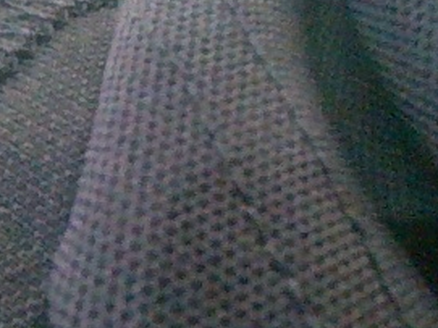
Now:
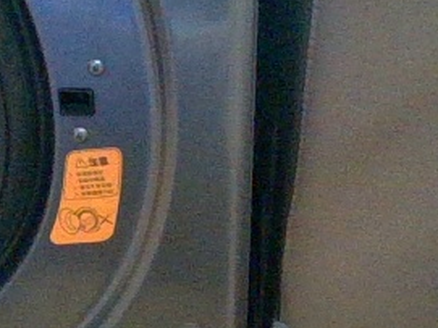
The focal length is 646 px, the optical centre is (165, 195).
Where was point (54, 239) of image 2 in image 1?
out of view
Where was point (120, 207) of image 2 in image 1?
out of view
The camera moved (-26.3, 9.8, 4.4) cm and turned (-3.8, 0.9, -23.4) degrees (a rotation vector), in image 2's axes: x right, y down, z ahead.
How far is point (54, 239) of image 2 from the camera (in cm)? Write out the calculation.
Match in image 1: out of view, so can't triangulate
Estimated depth: about 36.9 cm
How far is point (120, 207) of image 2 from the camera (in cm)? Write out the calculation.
Match in image 1: out of view, so can't triangulate
Estimated depth: about 35.2 cm
